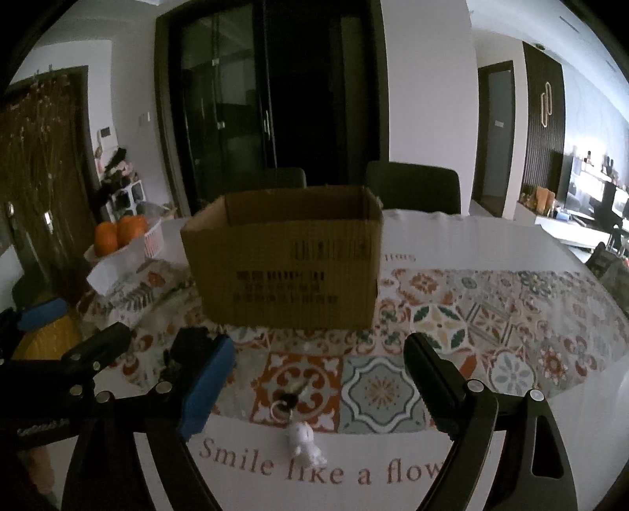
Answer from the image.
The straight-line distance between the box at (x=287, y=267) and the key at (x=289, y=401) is 14.6 cm.
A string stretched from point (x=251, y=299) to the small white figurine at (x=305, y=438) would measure 17.6 cm.
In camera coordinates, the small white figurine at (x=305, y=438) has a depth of 18.1 cm.
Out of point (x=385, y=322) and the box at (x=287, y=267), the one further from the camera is point (x=385, y=322).
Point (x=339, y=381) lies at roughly 25.1 cm from the camera.
